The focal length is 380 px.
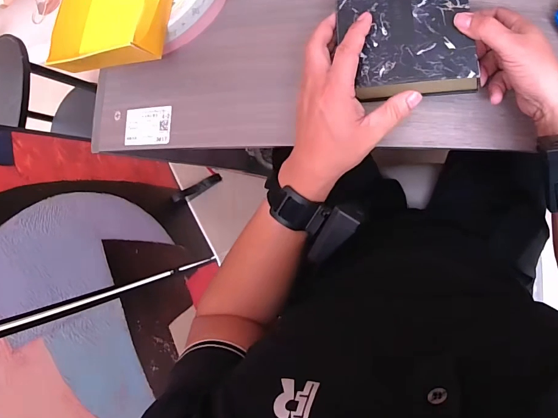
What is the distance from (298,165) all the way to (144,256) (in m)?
0.639

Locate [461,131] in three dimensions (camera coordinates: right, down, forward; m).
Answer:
(0.188, -0.080, 0.352)

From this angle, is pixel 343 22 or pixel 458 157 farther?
pixel 458 157

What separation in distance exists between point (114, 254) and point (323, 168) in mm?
616

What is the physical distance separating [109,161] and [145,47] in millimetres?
663

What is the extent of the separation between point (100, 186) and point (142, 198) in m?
0.146

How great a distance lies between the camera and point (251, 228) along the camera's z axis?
0.405 meters

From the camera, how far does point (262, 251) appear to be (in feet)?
1.280

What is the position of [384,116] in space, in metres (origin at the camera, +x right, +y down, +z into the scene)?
(0.095, -0.084, 0.325)

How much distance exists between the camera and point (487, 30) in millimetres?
251

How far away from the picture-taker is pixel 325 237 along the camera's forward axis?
0.367m

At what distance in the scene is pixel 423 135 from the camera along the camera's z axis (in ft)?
1.213

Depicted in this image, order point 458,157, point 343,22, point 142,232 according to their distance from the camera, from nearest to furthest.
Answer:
point 343,22 < point 458,157 < point 142,232

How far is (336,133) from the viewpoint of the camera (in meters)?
0.332

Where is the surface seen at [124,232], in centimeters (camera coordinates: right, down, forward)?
(-37.3, 6.0, 85.2)

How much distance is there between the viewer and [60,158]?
753mm

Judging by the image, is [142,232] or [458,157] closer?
[458,157]

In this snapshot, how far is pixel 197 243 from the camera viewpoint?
1107mm

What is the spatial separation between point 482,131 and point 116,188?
85.1cm

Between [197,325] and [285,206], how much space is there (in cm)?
15.9

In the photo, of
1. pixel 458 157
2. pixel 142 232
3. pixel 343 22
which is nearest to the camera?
pixel 343 22

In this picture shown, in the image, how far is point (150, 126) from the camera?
18.76 inches

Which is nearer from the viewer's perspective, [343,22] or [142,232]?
[343,22]
